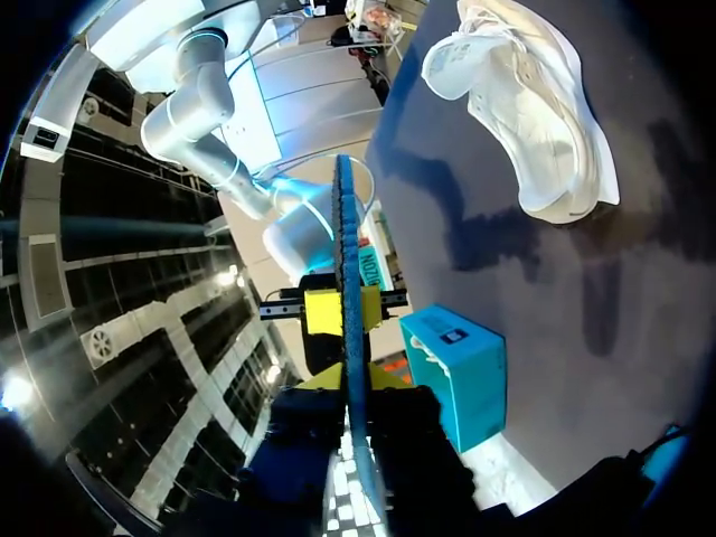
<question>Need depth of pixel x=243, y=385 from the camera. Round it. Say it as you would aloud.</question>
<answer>five hundred fifty-three centimetres</answer>
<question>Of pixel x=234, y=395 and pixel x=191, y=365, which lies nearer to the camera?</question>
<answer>pixel x=191, y=365</answer>
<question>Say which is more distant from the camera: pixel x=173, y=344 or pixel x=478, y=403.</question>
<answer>pixel x=173, y=344</answer>
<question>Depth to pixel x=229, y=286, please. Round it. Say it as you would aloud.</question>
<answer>six hundred twenty centimetres</answer>
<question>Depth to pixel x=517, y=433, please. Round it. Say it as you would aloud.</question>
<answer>thirty-eight centimetres</answer>
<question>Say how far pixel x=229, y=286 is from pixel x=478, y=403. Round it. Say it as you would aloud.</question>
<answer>seven hundred one centimetres</answer>
